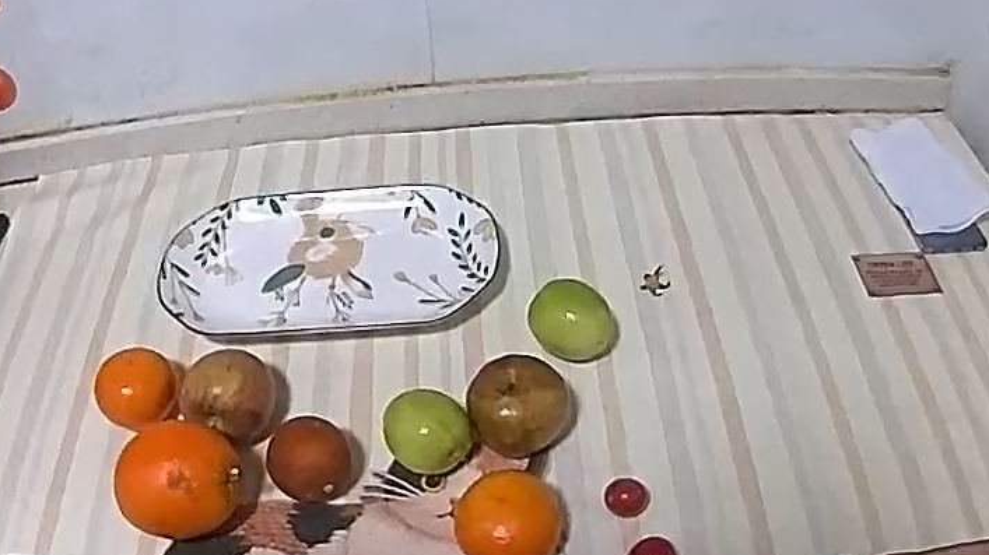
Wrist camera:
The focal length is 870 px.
1. The direction from the oval plate at <346, 260> to the dark fruit at <307, 456> in the image: down or up?
[A] down [B] up
[A] down
2. In image coordinates, is the oval plate at <346, 260> located right or left of the striped cloth at <796, 418>?
[A] left [B] right
[A] left
3. To sit in the horizontal centre of the image, should the dark fruit at <307, 456> move right or left?
[A] left [B] right
[B] right
4. Vertically in the frame, which direction is the oval plate at <346, 260> from the striped cloth at <796, 418>: down or up?
[A] down [B] up
[B] up
